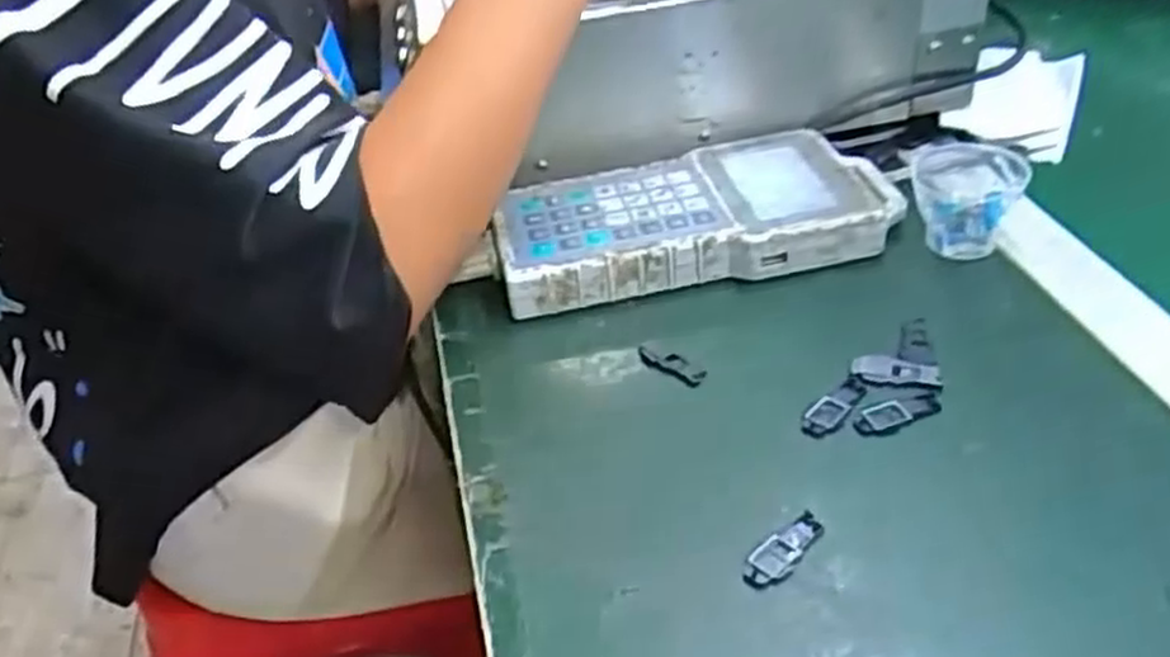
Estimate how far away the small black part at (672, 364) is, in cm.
47.7
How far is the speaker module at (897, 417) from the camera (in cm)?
43.6
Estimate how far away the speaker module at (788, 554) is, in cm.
37.7
